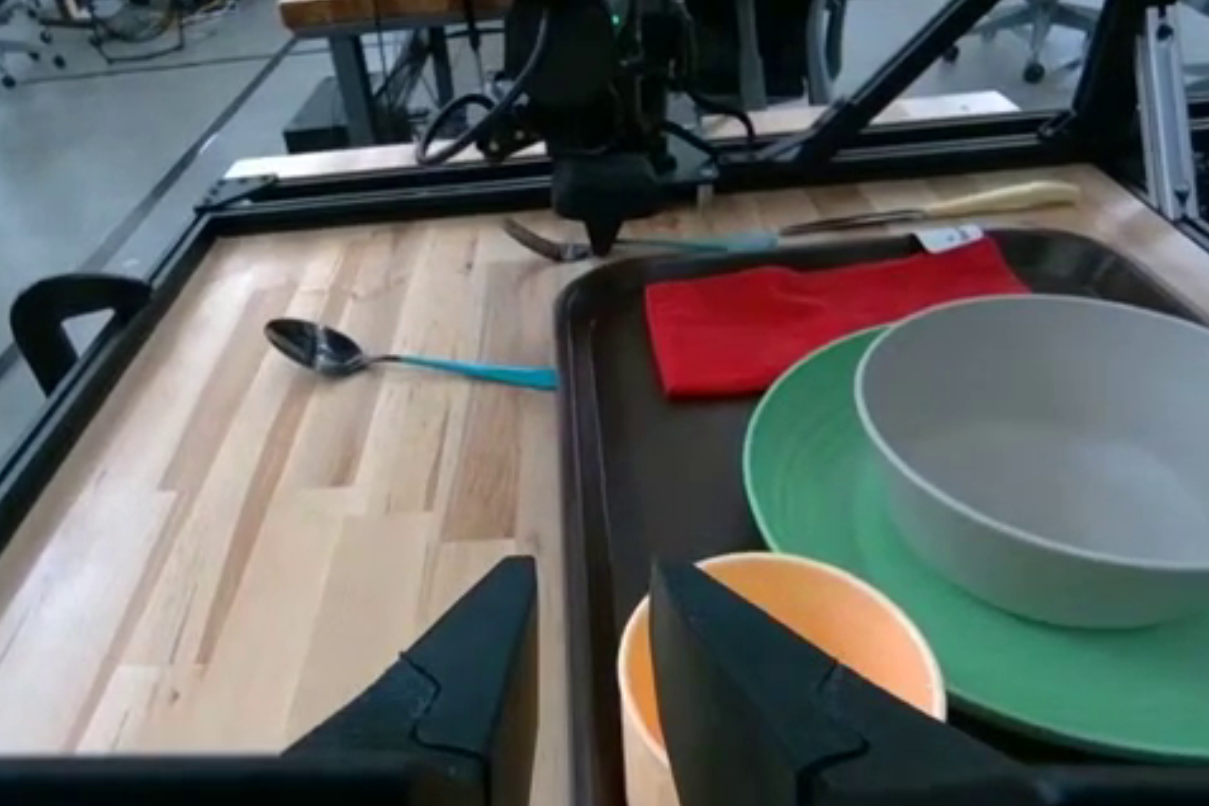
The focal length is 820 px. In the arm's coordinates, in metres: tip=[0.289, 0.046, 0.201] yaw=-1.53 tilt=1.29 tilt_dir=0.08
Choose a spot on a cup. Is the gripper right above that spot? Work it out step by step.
Cup: pixel (845, 627)
Spot straight below the gripper: below the picture
Offset right in the picture ≈ 0.071 m
Offset up in the picture ≈ 0.097 m
Picture right, in the arm's axes = (cos(yaw), sin(yaw)) = (cos(-1.53), sin(-1.53)) = (0.041, -0.999)
Picture up, in the arm's axes = (-sin(yaw), cos(yaw)) = (0.999, 0.041)
Move = offset right × picture right + offset up × picture up = 0.071 × (0.041, -0.999) + 0.097 × (0.999, 0.041) = (0.100, -0.067) m
Target = tip + move = (0.289, 0.046) + (0.100, -0.067) = (0.389, -0.021) m
Distance to move = √(0.100² + (-0.067)²) = 0.120 m
Lined up (within 0.02 m)? 0.120 ≥ 0.02, so no
